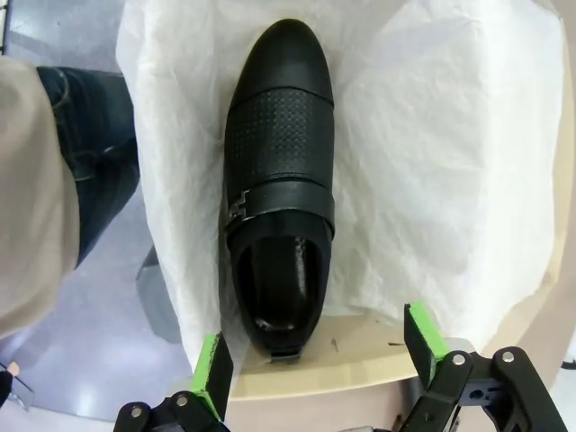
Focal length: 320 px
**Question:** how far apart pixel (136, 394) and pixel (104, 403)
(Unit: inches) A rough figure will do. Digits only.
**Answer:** 10

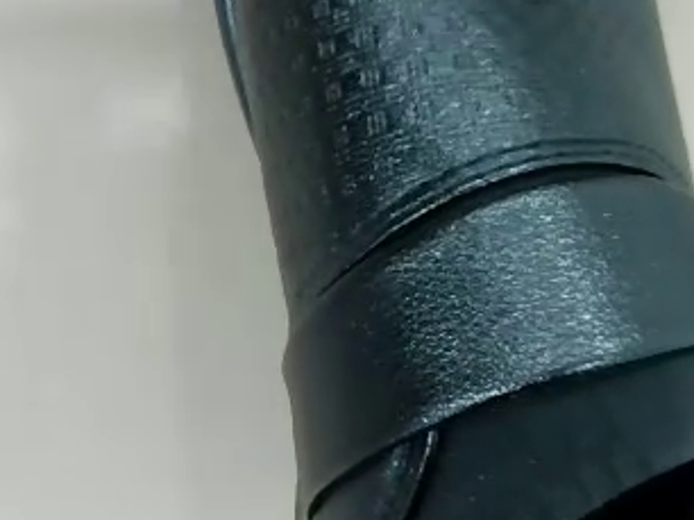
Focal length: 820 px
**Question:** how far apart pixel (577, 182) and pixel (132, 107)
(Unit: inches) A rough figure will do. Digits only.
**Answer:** 5

